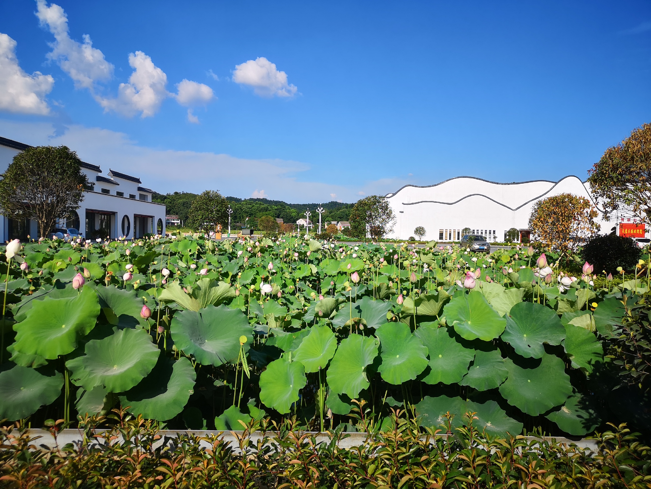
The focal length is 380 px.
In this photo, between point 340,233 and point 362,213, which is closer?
point 362,213

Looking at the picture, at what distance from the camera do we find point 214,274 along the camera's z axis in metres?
4.01

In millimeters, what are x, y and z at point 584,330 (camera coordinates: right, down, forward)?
(1197, 396, 1732)

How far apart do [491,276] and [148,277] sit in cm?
404

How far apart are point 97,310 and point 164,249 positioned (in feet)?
17.4

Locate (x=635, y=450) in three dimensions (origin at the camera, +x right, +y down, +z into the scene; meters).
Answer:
(1.10, 0.73, 1.33)

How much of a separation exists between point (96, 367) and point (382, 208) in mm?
34576

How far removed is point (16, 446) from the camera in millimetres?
1231

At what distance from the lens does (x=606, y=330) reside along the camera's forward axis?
1.72 m

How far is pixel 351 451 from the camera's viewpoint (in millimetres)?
1340

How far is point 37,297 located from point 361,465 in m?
1.73

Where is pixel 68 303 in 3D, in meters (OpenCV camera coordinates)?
(-1.08, 0.25, 1.58)

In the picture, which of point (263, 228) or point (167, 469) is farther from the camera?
point (263, 228)

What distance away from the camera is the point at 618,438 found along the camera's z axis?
1.37 meters

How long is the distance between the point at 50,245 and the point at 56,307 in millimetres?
5562

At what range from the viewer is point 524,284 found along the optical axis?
281 cm

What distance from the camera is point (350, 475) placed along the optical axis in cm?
125

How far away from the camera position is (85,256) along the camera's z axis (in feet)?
15.3

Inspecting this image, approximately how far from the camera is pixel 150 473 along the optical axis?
1.23 m

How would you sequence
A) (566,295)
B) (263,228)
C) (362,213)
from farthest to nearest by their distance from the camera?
(263,228), (362,213), (566,295)

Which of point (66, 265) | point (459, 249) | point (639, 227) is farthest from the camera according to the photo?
point (639, 227)

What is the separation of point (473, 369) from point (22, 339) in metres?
1.89

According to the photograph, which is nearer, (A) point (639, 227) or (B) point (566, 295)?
(B) point (566, 295)
